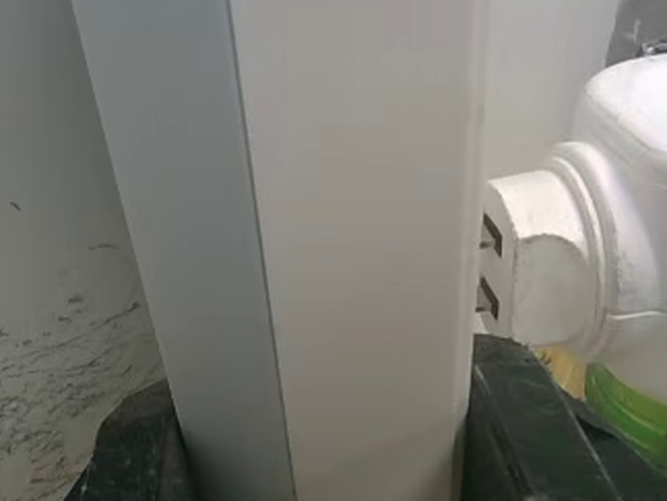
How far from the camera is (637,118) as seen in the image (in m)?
0.118

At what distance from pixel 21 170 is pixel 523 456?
7.6 cm

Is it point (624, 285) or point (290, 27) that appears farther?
point (624, 285)

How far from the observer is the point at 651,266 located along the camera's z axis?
111 mm

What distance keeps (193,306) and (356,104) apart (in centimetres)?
2.2

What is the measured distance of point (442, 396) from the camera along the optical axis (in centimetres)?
7.4

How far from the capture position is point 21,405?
4.73 inches

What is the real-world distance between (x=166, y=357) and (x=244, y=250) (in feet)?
0.055

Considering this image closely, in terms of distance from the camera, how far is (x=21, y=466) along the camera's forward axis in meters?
0.123

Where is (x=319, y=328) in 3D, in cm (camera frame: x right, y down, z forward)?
(-0.1, 0.6, 6.6)

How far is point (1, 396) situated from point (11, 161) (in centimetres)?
3.6

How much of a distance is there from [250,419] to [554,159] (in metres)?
0.071

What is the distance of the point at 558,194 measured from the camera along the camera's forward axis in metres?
0.117

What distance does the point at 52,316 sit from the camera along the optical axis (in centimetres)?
12.1

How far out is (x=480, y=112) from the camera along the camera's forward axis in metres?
0.065

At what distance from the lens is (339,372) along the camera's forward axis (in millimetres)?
69

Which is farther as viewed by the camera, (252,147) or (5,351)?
(5,351)

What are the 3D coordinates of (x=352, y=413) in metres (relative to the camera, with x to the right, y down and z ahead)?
(0.002, 0.014, 0.071)

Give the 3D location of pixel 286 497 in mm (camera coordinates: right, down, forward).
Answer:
(-4, 23, 75)
